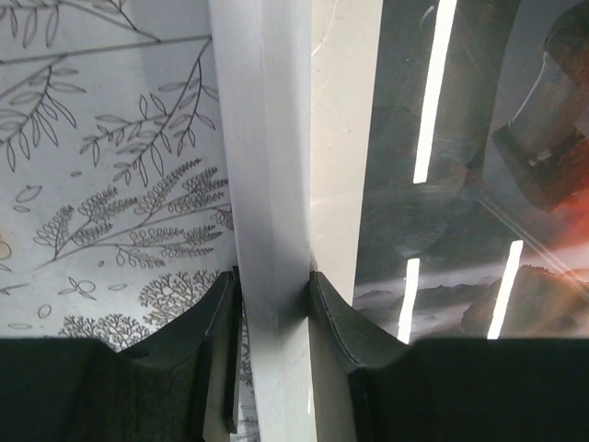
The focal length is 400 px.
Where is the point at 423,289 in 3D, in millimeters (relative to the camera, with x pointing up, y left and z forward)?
(-30, -56, 172)

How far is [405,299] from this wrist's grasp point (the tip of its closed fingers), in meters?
0.06

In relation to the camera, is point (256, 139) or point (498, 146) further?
point (498, 146)

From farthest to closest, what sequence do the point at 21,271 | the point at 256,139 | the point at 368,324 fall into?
the point at 21,271 → the point at 256,139 → the point at 368,324

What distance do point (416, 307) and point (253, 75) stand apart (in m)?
0.12

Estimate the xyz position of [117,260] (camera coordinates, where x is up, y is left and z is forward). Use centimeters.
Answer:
(-1.4, 6.3, 13.7)

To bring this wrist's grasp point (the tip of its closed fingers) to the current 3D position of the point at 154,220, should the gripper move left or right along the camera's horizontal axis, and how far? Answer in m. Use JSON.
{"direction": "left", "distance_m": 0.041}

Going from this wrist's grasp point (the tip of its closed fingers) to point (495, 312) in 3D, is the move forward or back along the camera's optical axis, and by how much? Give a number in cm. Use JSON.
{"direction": "forward", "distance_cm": 4.2}

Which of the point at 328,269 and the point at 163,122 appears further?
the point at 328,269

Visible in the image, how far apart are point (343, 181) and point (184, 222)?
0.06 m

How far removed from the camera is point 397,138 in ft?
0.43

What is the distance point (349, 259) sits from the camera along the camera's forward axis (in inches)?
6.08

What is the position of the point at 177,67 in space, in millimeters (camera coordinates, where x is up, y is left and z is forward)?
(42, 32, 108)

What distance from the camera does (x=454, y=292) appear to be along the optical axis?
0.18 metres

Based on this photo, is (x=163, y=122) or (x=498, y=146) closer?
(x=163, y=122)

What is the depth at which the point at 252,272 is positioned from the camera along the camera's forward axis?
0.429 feet

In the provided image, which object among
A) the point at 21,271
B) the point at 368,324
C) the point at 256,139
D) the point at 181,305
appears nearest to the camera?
the point at 368,324

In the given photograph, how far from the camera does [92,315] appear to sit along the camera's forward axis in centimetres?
14.9

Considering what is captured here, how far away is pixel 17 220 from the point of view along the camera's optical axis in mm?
122

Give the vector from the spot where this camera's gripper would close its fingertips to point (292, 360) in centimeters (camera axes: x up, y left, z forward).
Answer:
(-3.4, -0.6, 0.5)

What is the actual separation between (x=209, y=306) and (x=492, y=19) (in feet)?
0.37

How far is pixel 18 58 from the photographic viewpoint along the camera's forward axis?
99 mm

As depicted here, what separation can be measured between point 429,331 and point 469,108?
0.11 metres

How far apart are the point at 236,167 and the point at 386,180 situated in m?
0.05

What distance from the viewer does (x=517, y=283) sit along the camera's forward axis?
0.18 meters

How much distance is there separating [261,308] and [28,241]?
8.1 centimetres

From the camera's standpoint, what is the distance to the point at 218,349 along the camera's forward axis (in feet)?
0.27
